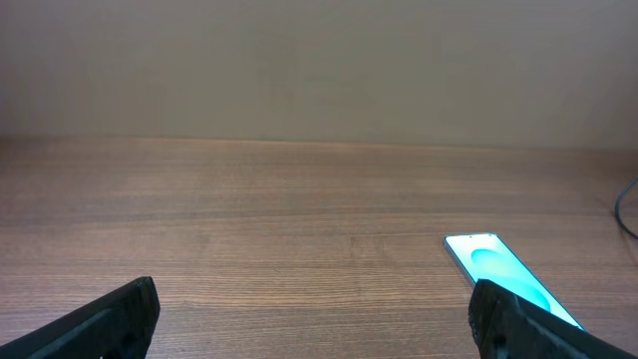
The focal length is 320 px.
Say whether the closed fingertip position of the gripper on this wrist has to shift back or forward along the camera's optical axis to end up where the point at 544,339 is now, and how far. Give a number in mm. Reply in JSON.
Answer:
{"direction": "back", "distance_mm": 30}

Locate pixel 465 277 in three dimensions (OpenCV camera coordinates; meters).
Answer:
(0.153, 0.102, 0.340)

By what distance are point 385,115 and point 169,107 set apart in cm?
39.6

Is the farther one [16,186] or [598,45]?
[598,45]

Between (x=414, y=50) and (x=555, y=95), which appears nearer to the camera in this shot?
(x=414, y=50)

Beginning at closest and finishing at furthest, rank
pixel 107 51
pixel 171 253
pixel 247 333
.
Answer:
pixel 247 333, pixel 171 253, pixel 107 51

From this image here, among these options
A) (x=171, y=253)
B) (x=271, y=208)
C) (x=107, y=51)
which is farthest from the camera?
(x=107, y=51)

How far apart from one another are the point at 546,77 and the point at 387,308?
56.5 centimetres

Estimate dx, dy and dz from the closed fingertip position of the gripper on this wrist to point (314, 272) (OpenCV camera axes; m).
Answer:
(-0.005, 0.061, 0.239)

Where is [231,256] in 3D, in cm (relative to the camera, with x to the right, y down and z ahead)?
(-9.5, 8.2, 34.7)

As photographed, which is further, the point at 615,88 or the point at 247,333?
the point at 615,88

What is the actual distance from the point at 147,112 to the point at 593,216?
736 millimetres

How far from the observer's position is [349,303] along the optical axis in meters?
0.30

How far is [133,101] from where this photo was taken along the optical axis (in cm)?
57.1

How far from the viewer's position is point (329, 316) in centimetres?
29.0

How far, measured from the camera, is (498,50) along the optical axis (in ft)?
1.87

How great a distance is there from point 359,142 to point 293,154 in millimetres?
143

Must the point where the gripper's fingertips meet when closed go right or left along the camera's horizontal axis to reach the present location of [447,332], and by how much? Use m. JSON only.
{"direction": "right", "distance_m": 0.112}

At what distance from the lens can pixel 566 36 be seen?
0.56 m

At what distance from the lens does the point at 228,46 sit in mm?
536

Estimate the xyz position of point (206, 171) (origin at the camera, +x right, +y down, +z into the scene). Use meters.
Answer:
(-0.177, -0.015, 0.506)

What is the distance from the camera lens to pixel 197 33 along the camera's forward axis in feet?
1.72

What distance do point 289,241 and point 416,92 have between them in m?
0.39

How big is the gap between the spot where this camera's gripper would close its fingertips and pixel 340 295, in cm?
22.9

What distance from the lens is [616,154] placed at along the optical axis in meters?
0.67

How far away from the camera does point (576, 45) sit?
0.57m

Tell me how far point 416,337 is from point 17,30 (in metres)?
0.71
